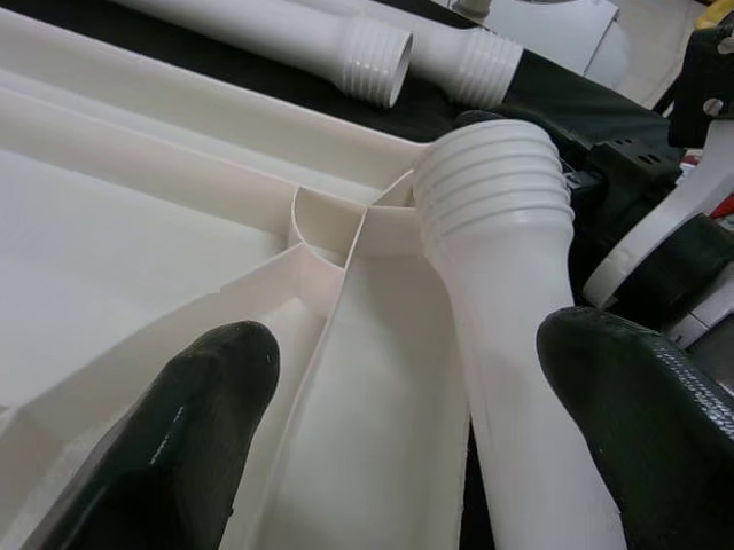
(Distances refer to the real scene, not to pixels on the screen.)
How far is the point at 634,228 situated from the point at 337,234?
0.122m

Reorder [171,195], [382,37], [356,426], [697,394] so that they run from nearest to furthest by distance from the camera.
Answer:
[697,394]
[356,426]
[171,195]
[382,37]

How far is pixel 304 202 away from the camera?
0.205 m

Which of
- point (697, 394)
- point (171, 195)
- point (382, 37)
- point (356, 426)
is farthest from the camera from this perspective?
point (382, 37)

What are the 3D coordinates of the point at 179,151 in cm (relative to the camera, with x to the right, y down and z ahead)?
(-8.6, -5.7, 20.8)

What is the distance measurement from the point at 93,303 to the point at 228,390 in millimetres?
122

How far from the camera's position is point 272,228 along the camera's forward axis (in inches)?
8.11

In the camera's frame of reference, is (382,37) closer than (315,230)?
No

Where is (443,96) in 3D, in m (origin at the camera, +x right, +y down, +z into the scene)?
(0.053, -0.130, 0.329)

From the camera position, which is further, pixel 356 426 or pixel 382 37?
pixel 382 37

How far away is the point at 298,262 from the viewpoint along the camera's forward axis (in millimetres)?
192

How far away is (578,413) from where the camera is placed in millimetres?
89

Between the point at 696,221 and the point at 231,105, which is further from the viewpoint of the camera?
the point at 231,105

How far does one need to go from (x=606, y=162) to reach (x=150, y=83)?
0.214 m

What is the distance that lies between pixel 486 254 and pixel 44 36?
23.0 centimetres

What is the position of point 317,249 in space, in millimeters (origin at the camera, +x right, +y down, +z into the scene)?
(-24, -13, 212)

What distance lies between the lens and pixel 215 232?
20.2 centimetres

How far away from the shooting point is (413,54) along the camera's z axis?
1.043ft

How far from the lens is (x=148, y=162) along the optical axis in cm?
20.8

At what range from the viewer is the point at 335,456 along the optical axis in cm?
15.1

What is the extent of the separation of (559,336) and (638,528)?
0.116ft

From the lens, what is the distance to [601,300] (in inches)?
8.00

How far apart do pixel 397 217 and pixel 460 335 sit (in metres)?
0.069
